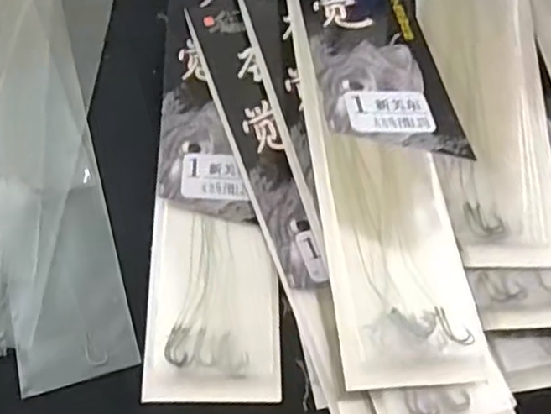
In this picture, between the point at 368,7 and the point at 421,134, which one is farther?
the point at 368,7

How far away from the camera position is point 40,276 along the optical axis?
0.746ft

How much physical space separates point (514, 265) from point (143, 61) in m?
0.17

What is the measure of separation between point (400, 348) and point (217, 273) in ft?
0.23

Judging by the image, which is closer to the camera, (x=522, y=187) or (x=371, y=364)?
(x=371, y=364)

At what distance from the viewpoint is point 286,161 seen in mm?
248

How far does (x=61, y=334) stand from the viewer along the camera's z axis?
0.711 ft

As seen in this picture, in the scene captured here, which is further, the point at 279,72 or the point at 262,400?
the point at 279,72

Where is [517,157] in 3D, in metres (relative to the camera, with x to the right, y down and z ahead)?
(0.090, -0.019, 0.247)

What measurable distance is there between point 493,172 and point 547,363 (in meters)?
0.07

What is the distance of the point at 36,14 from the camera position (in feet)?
0.93

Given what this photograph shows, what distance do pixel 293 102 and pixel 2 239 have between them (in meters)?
0.12

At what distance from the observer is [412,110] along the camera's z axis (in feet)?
0.73

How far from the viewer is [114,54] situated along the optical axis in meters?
0.28

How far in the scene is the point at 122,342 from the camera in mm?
219

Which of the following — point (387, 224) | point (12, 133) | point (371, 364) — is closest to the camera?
point (371, 364)

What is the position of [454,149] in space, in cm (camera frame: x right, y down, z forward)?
(5.8, -1.9, 21.4)

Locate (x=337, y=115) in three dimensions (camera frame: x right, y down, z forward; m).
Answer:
(0.021, -0.031, 0.217)

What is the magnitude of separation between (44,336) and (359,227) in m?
0.11

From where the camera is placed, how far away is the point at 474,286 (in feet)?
0.75

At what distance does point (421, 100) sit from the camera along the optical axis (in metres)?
0.23

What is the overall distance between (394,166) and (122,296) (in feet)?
0.36

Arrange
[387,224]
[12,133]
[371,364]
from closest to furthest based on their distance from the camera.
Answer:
1. [371,364]
2. [387,224]
3. [12,133]
